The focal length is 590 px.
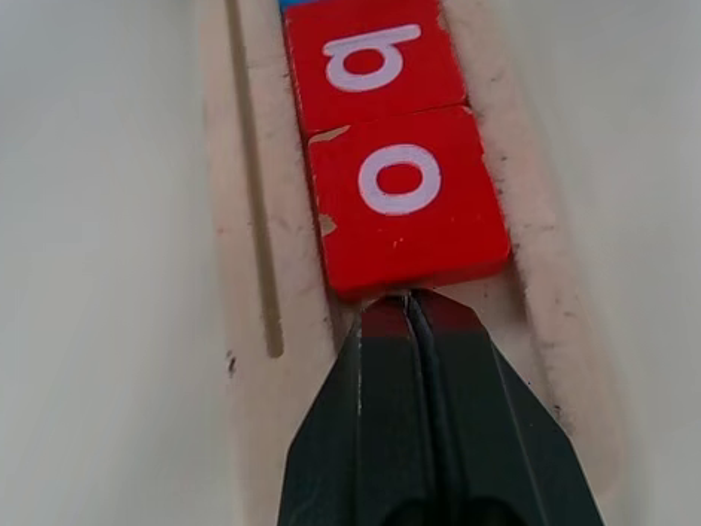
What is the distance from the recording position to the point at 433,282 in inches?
3.90

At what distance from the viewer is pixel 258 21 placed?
0.408 ft

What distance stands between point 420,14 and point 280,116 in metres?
0.035

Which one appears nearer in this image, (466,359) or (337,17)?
(466,359)

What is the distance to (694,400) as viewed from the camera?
9.3 cm

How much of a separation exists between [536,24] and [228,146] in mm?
68

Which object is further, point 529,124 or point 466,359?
point 529,124

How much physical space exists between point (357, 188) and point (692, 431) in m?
0.068

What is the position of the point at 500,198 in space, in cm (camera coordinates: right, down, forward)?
(2.7, -1.1, 10.4)

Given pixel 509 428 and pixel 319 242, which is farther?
pixel 319 242

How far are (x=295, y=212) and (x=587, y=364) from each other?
0.056 metres

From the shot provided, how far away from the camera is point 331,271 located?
0.098 m

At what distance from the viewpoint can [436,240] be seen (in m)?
0.098

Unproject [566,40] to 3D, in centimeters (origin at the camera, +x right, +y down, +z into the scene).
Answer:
(4.4, -4.6, 11.9)

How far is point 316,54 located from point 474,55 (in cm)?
3.1

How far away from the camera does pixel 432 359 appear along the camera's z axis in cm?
7.2

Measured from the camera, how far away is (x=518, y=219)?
10.2cm

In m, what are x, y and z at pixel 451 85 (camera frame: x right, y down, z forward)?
(0.019, -0.033, 0.109)

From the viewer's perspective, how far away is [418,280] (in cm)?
9.8

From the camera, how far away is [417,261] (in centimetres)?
9.7

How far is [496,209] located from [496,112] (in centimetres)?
2.2
